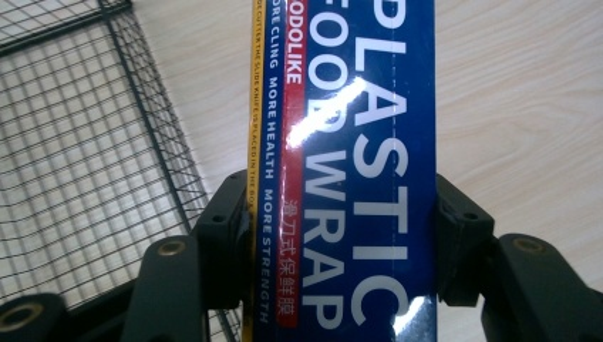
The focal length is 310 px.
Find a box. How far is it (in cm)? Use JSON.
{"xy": [342, 171], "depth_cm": 8.1}
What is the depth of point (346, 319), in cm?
7.7
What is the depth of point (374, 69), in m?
0.085
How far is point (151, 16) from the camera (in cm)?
25.6
